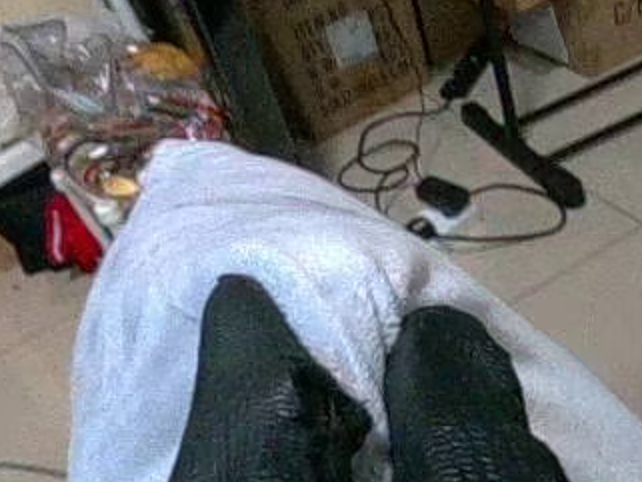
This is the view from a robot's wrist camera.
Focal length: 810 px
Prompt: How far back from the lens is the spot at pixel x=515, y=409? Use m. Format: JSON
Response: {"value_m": 0.072}

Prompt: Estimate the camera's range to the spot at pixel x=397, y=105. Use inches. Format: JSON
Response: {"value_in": 63.7}

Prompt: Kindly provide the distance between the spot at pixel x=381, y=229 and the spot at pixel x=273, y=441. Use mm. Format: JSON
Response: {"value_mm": 46}

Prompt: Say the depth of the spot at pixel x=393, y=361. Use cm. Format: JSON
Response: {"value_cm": 8.0}

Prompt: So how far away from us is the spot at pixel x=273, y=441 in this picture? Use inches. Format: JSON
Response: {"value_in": 2.5}

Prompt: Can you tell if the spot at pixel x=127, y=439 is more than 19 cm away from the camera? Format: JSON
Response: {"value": false}

